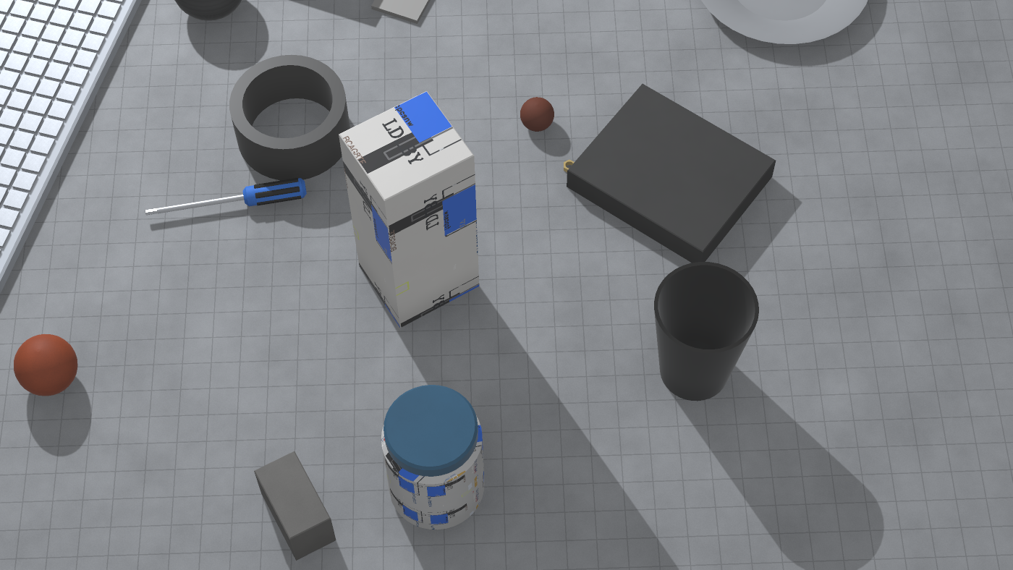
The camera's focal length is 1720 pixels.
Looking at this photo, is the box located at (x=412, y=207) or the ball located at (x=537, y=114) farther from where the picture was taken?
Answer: The ball
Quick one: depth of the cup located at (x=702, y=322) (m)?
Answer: About 1.36 m
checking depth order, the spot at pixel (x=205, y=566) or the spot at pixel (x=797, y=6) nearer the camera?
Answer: The spot at pixel (x=205, y=566)
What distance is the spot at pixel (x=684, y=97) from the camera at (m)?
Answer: About 1.51 m
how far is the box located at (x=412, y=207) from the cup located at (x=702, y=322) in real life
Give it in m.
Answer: About 0.26 m
